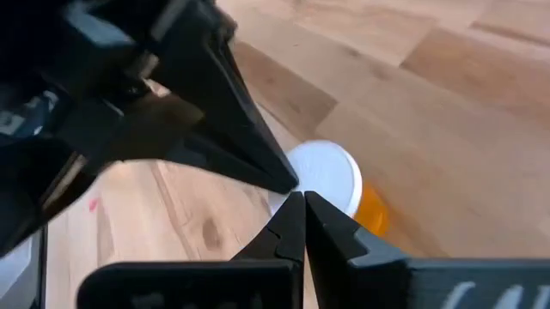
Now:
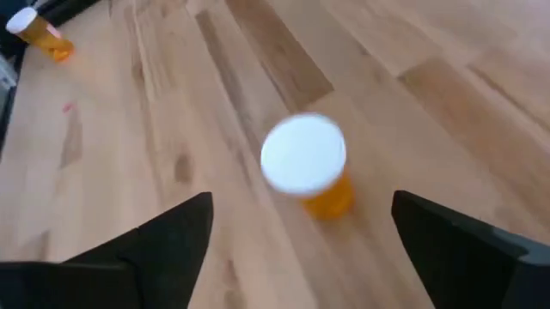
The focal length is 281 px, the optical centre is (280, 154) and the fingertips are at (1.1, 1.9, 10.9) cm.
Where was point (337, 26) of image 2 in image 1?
[319, 38]
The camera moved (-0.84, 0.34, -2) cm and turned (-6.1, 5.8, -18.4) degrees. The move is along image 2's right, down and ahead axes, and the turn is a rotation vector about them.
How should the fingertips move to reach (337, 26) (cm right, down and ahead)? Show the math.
Same point in image 1: (319, 38)
Lens distortion: small
Corrected for the turn = (319, 38) rotated by (6.1, -5.8, 18.4) degrees = (332, 19)
Disparity in y = 19 - 26 = -7 px, too small to triangulate
Estimated depth ≈ 26.9 cm
Right of the camera ≈ 5.5 cm
Down from the camera ≈ -12.4 cm
Offset = (right, down, depth) - fingertips = (5.5, -12.4, 26.9) - (1.1, 1.9, 10.9) = (4.4, -14.3, 16.0) cm
Between the fingers? no
